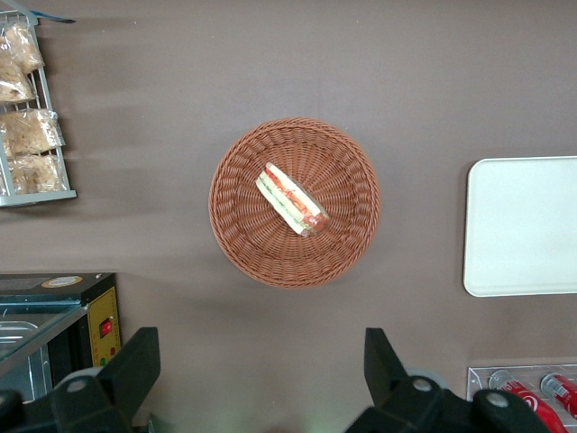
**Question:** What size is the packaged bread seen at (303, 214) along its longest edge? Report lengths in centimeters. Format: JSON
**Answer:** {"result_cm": 13.4}

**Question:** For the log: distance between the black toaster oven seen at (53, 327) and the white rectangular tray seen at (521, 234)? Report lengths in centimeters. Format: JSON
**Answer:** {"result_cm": 77.0}

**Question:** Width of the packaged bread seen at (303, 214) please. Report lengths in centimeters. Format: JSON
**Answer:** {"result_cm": 5.6}

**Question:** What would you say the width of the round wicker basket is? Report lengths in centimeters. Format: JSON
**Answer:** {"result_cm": 27.5}

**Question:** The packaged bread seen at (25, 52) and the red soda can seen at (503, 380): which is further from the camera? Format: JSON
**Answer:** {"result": "red soda can"}

